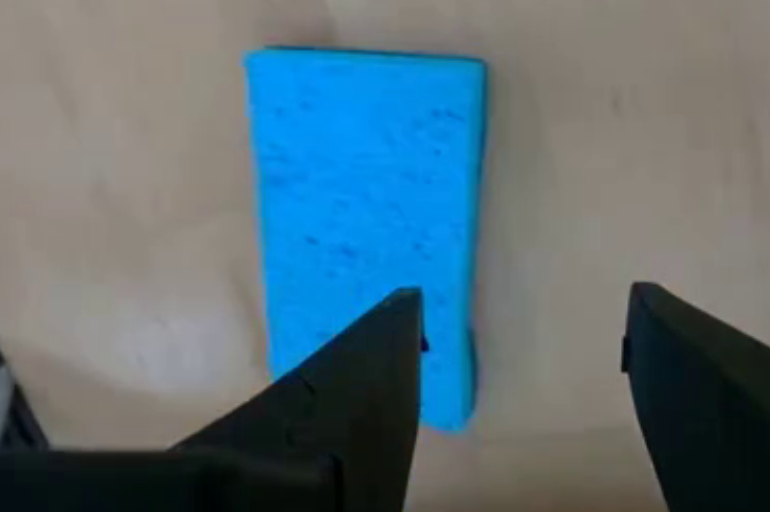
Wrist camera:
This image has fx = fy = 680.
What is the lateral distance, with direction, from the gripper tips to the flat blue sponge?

It comes to 33 millimeters left.

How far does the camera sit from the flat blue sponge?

Around 174 millimeters.

